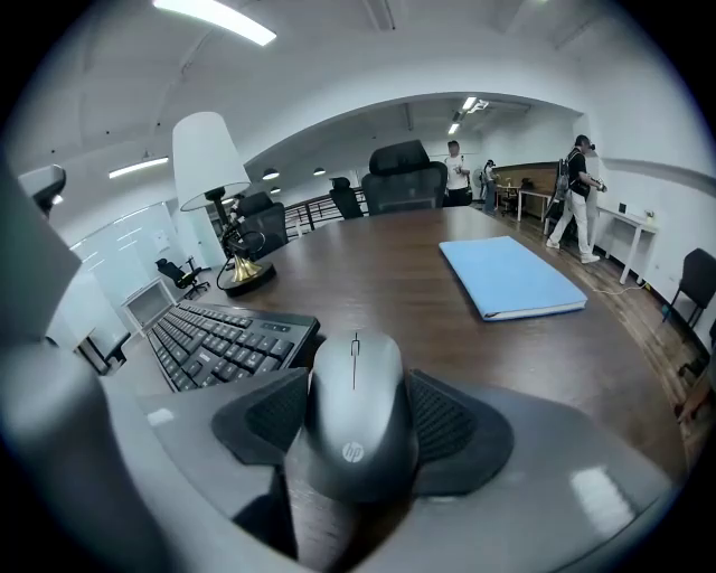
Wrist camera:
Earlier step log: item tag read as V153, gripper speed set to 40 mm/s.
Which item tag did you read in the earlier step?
The item tag I read was V153.
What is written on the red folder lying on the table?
The folder is blue, not red, and I can't see any writing on it.
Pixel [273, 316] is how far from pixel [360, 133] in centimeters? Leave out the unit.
633.1
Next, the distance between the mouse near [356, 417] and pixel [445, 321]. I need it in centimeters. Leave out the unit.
13.2
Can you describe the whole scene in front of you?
I'm at a dark wooden table in a white-walled, office-like room, with a computer mouse between my gripper's fingers. A keyboard, a table lamp and a folder or notebook also sit on the table. Beyond it are office chairs, desks and a few people standing in the background.
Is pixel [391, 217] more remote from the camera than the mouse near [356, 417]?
Yes.
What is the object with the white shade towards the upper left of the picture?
It is a table lamp with a dark and gold-coloured base.
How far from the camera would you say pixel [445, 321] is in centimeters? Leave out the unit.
16.1
